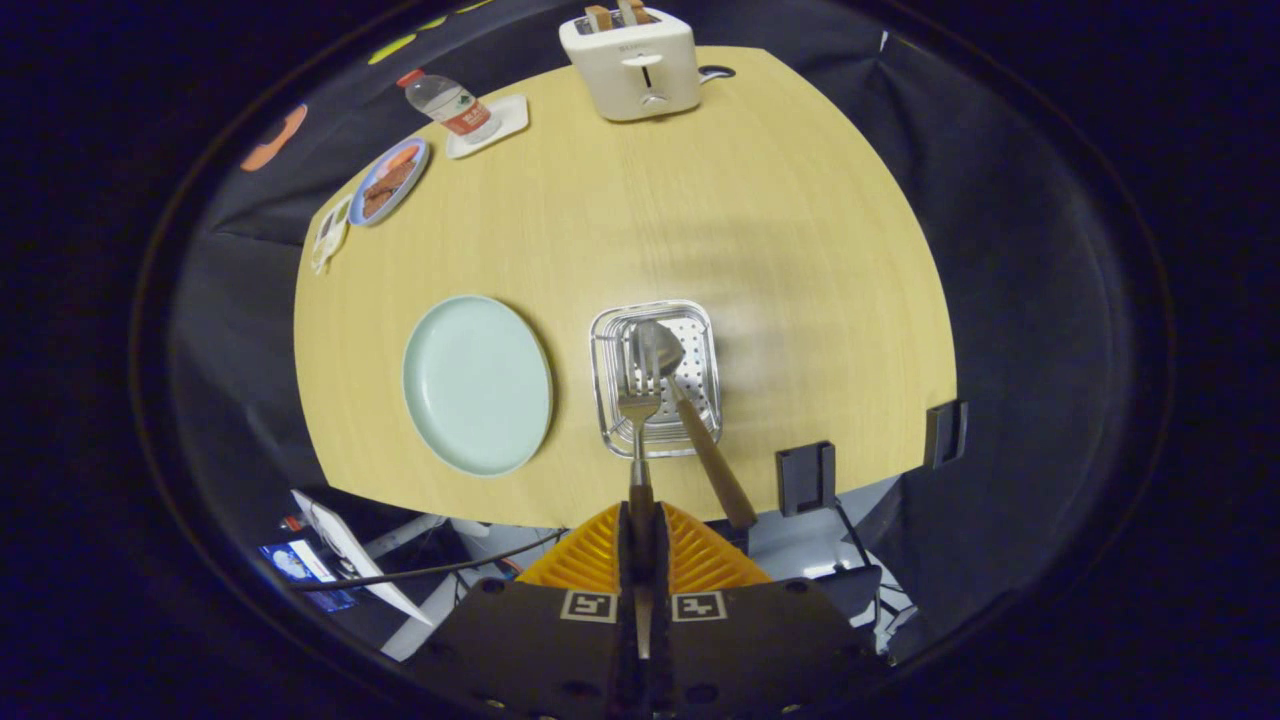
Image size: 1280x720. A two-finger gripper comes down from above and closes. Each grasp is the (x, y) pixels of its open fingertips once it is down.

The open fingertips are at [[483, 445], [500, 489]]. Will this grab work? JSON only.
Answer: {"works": true}

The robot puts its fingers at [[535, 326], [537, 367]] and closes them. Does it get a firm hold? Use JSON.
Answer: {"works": false, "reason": "too_narrow"}

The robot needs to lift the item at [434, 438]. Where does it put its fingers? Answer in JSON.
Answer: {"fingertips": [[518, 357], [554, 336]]}

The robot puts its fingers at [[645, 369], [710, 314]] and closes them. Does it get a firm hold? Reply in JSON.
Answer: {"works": false, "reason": "finger_hits_object"}

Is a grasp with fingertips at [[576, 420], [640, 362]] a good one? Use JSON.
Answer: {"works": false, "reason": "finger_hits_object"}

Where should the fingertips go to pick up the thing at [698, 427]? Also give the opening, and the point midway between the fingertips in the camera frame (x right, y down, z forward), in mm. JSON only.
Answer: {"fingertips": [[625, 390], [710, 394]], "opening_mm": 58, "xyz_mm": [12, 20, 217]}

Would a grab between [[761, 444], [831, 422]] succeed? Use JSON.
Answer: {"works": false, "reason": "misses"}

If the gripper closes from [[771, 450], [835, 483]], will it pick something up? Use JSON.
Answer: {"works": false, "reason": "slips"}

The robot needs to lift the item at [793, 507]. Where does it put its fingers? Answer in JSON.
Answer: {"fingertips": [[767, 487], [841, 470]]}

